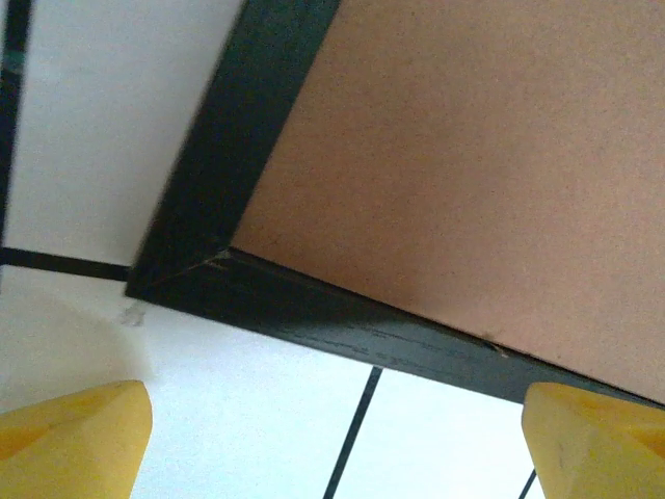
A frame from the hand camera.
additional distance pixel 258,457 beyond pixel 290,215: 23 millimetres
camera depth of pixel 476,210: 117 millimetres
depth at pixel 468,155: 110 millimetres
